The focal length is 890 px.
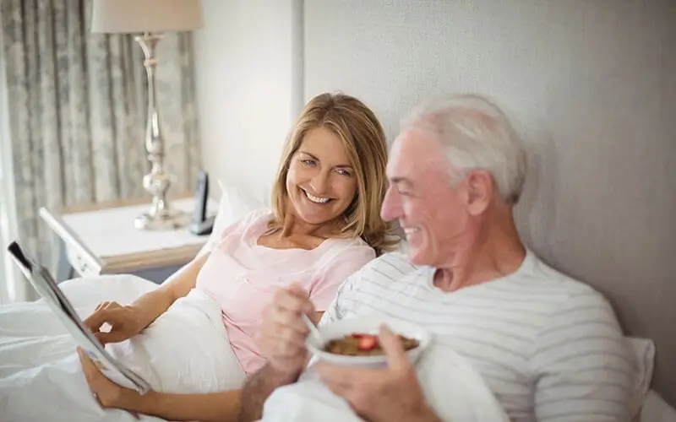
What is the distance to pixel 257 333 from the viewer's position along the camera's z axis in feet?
4.86

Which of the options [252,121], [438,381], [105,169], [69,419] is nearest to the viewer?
[438,381]

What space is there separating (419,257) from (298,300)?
0.16 meters

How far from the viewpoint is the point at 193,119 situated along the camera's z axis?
2.82 meters

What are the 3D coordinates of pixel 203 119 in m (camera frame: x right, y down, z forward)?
(-0.42, -0.29, 2.78)

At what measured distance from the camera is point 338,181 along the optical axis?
146cm

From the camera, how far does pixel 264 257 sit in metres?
1.56

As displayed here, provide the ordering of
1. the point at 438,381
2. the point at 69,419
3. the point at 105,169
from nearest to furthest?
the point at 438,381, the point at 69,419, the point at 105,169

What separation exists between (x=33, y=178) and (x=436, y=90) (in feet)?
5.39

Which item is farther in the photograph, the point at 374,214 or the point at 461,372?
the point at 374,214

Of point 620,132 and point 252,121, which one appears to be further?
point 252,121

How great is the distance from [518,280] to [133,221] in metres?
1.55

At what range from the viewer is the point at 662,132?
38.8 inches

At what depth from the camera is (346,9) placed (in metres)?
1.61

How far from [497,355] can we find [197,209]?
1.39m

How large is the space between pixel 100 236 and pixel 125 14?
565 millimetres

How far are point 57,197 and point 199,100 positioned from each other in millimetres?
523

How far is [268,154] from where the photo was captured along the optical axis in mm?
2156

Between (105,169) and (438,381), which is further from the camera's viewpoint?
(105,169)

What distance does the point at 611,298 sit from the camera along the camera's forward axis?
1069 mm

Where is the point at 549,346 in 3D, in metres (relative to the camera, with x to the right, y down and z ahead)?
(0.24, 0.15, 1.01)

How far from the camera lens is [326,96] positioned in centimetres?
152

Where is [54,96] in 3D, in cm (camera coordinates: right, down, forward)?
(-82, -33, 259)
